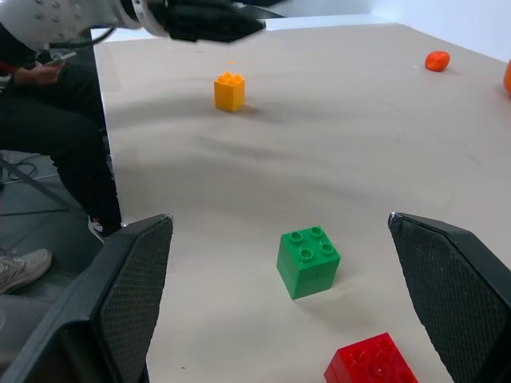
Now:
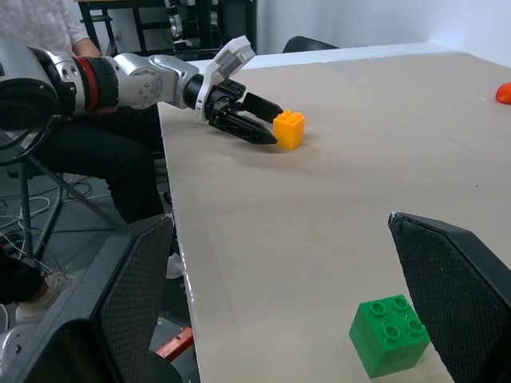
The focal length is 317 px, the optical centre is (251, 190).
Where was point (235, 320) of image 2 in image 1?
[171, 261]
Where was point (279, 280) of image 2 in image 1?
[215, 225]
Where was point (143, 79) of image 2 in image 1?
moved
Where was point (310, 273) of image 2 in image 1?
[244, 218]
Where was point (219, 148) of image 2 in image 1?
[161, 111]
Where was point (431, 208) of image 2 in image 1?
[358, 159]
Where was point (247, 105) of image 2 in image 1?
moved
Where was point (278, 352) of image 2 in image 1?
[210, 285]
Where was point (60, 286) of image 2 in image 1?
[7, 270]
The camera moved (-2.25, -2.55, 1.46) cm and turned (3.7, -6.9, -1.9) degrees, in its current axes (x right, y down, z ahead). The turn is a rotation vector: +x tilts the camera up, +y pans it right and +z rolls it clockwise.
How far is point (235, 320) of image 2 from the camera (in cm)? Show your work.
Same point in image 1: (171, 261)
Lens distortion: small
Without the rotation = (171, 261) rotated by (-3.7, 6.9, 1.9) degrees = (207, 279)
Parallax in y = 279 - 320 = -41 px
Pixels from centre = 279 - 190 = 89 px
Depth = (focal length · move down - pixels from centre · move ahead) / parallax = (317 · (-2.55) - 89 · 1.46) / (-41) = (-808.35 - 129.94) / (-41) = -938.29 / (-41) = 22.9 cm
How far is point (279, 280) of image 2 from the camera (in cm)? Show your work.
Same point in image 1: (215, 225)
Lens distortion: small
Without the rotation = (215, 225) rotated by (-3.7, 6.9, 1.9) degrees = (252, 245)
Parallax in y = 245 - 280 = -35 px
Pixels from centre = 245 - 190 = 55 px
Depth = (focal length · move down - pixels from centre · move ahead) / parallax = (317 · (-2.55) - 55 · 1.46) / (-35) = (-808.35 - 80.3) / (-35) = -888.65 / (-35) = 25.4 cm
